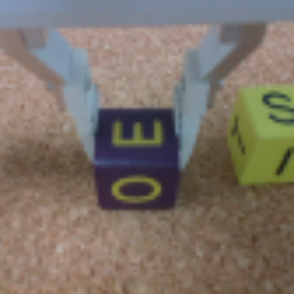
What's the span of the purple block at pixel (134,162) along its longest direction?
5 centimetres
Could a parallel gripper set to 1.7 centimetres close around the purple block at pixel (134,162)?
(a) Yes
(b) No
(b)
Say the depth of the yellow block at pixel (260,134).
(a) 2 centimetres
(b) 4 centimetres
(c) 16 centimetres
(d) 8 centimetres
(c)
